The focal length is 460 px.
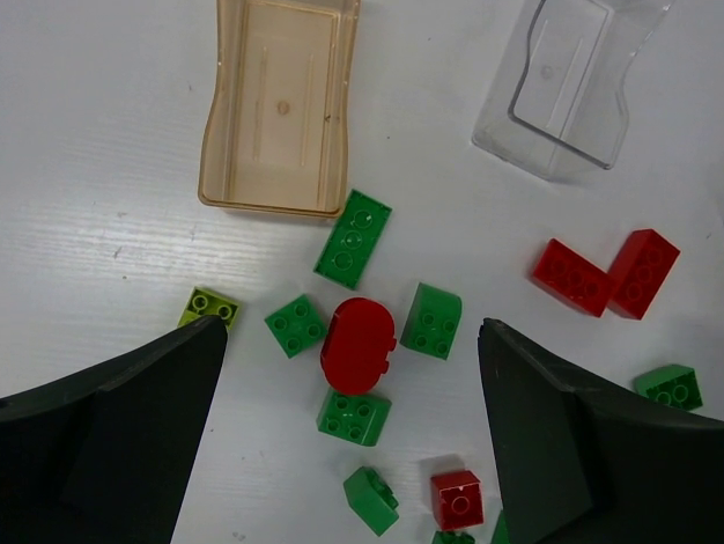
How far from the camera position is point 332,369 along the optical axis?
0.963 ft

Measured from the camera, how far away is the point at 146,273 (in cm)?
30.1

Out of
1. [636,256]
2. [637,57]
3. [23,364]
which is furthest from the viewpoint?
[637,57]

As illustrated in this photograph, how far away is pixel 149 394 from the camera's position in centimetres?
10.1

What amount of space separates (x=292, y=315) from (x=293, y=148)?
0.380ft

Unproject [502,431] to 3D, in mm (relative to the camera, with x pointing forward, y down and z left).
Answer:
(118, 42, -37)

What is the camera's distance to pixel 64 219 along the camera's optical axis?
292 mm

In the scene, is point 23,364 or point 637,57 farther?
point 637,57

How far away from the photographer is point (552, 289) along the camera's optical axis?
334 mm

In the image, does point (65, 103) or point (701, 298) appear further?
point (701, 298)

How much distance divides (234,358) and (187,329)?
191mm

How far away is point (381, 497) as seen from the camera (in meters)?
0.300

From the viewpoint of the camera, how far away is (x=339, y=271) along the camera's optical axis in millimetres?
315

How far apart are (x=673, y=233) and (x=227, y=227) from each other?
1.163ft

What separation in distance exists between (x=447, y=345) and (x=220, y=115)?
221mm

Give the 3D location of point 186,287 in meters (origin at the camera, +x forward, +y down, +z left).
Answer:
(0.306, 0.011, 0.118)

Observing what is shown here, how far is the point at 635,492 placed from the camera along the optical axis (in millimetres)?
59
